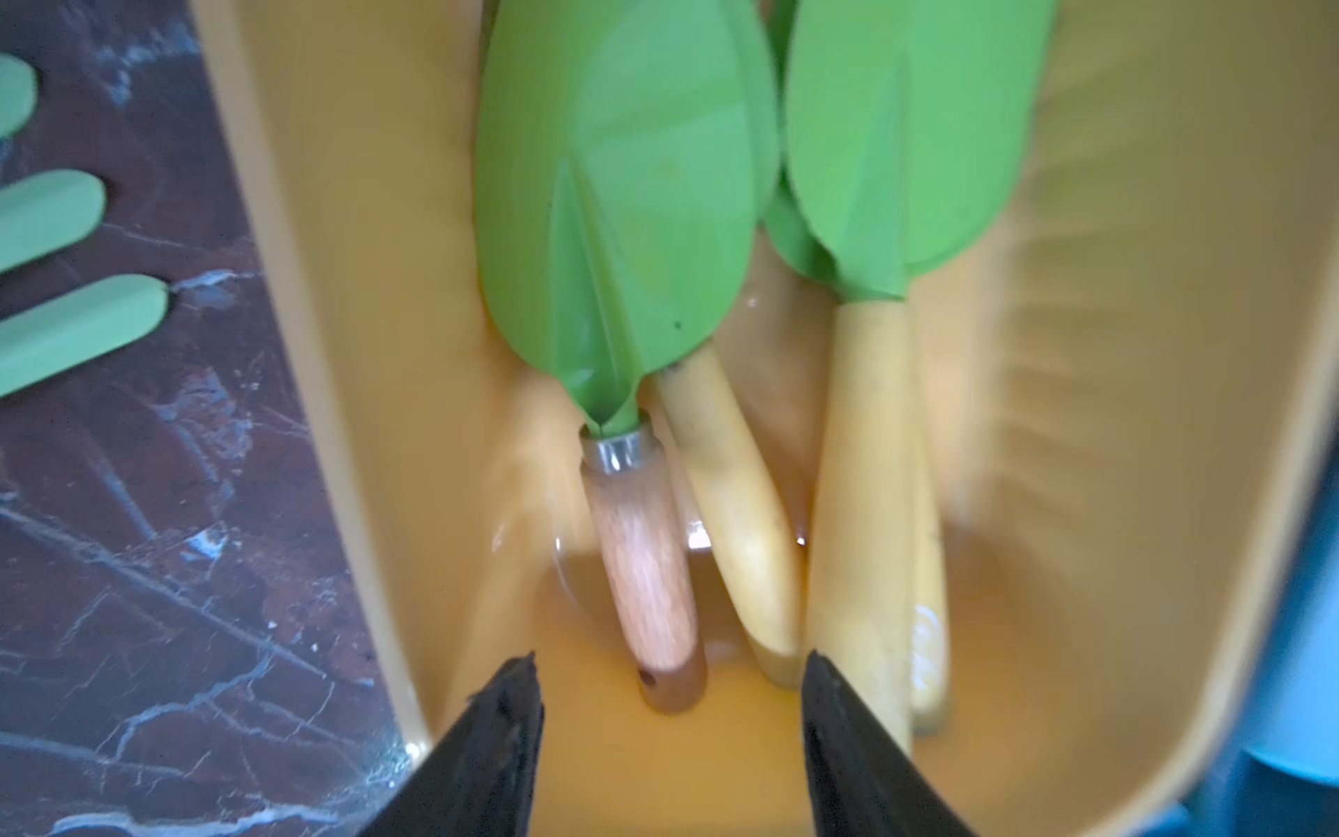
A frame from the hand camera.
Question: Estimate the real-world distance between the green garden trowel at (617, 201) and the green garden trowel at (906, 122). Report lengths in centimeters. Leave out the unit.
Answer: 7.2

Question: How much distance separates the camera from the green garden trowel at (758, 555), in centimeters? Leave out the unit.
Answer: 12.4

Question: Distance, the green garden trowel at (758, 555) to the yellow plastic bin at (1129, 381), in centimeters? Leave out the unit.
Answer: 9.2

